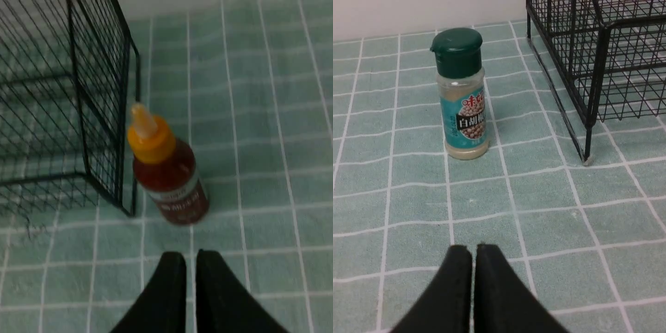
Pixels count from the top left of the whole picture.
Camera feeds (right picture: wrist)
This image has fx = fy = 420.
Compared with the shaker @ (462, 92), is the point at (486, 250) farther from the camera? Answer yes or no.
No

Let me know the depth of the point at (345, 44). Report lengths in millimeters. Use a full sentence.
Looking through the camera, the point at (345, 44) is about 526 millimeters away.

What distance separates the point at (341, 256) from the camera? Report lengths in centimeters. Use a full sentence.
Relative to the camera, the point at (341, 256) sits at a depth of 27.8 centimeters.

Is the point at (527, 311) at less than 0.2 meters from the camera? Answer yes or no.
Yes

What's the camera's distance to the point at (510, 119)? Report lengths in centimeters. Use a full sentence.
In this image, the depth of the point at (510, 119) is roughly 39.1 centimeters.

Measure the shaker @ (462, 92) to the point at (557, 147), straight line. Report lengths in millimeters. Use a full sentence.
The 3D distance between the shaker @ (462, 92) and the point at (557, 147) comes to 98 millimeters.

